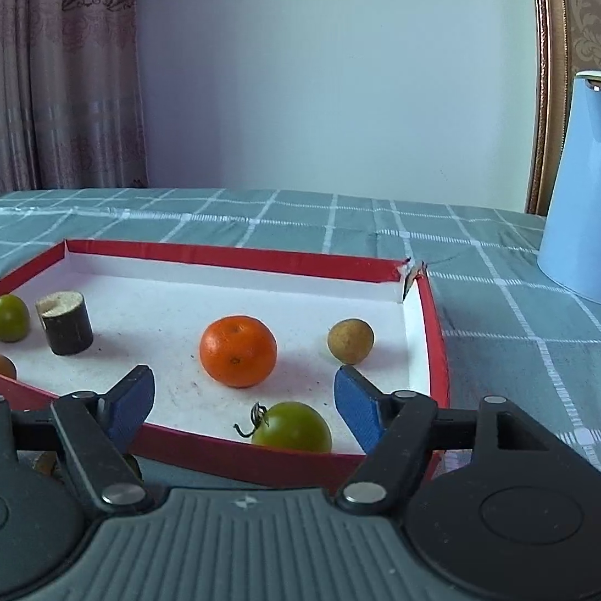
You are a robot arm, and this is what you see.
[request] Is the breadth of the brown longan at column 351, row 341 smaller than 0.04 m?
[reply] yes
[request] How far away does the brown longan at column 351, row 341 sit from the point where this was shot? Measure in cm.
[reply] 24.1
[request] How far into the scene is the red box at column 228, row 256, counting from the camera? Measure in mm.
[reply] 342
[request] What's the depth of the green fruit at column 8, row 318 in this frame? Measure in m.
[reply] 0.267
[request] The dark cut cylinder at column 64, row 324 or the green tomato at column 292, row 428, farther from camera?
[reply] dark cut cylinder
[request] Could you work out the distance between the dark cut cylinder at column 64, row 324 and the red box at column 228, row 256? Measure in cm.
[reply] 14.6
